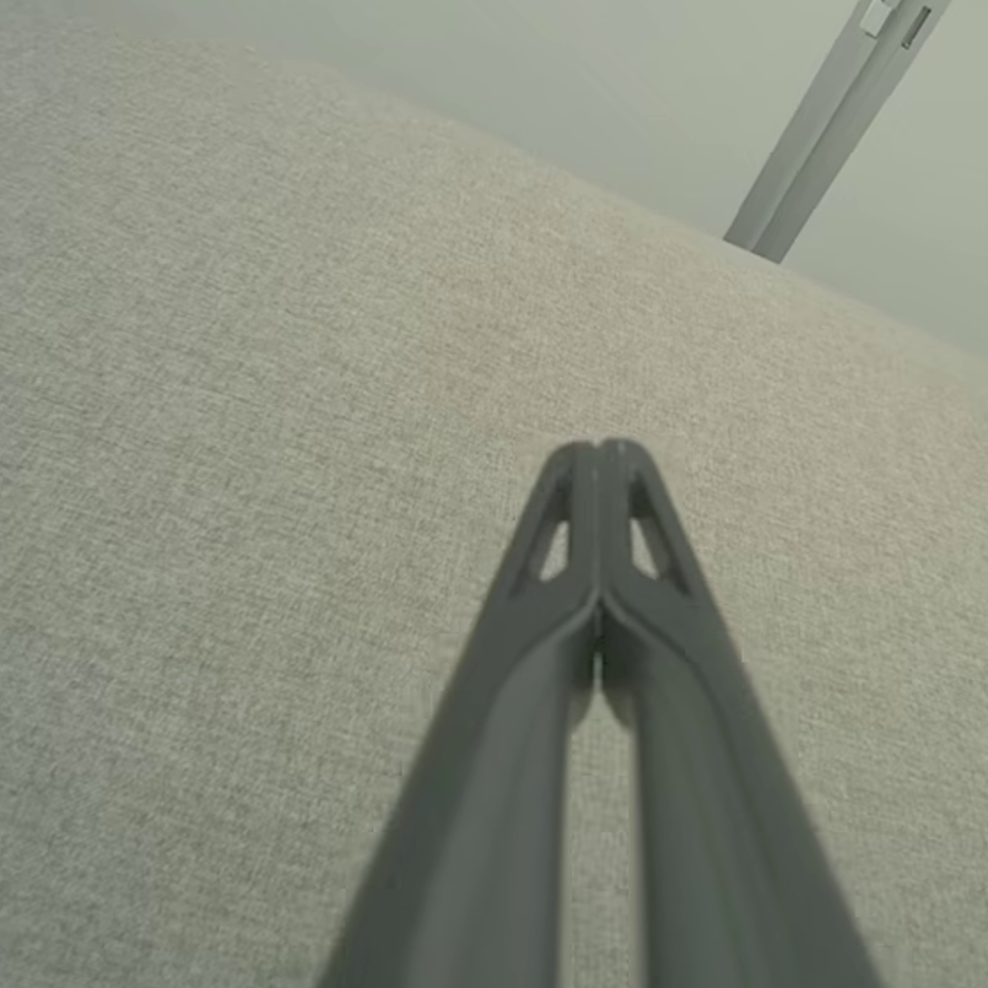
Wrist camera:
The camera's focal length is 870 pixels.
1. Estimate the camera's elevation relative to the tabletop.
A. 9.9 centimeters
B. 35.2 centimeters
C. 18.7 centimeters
C
